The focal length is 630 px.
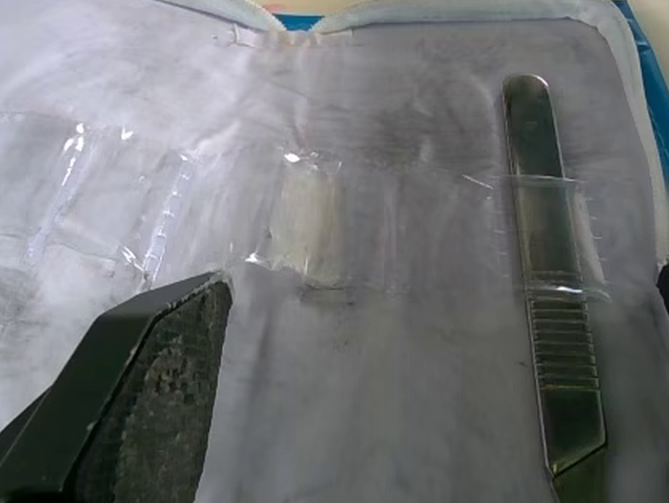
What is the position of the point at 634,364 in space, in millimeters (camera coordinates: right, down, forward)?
(45, 17, 92)

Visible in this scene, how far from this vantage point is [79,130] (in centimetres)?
13.0

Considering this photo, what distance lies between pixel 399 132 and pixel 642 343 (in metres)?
0.064

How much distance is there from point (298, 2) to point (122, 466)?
151 mm

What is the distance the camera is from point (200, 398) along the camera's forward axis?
9.0 cm

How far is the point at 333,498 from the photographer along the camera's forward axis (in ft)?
0.280

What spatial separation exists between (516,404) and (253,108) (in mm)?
85

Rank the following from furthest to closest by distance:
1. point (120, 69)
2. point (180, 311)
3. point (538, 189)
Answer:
point (120, 69) → point (538, 189) → point (180, 311)

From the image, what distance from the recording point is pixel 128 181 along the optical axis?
123 millimetres

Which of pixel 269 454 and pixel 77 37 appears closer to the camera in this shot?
pixel 269 454

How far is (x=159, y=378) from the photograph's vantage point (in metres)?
0.074

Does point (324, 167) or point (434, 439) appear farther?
point (324, 167)

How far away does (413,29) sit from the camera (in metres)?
0.158

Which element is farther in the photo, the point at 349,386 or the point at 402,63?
the point at 402,63

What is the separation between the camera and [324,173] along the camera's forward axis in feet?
0.412

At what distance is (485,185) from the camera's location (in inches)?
4.71

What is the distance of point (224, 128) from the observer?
0.135 metres

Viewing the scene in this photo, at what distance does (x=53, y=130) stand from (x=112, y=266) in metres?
0.039

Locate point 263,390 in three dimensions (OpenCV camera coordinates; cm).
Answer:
(-1.0, 2.1, 9.6)

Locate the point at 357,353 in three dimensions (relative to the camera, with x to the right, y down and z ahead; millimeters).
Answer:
(4, 16, 100)

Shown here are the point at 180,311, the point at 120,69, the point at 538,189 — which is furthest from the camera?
the point at 120,69

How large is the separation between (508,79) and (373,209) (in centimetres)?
4.9

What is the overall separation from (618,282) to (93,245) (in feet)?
0.293
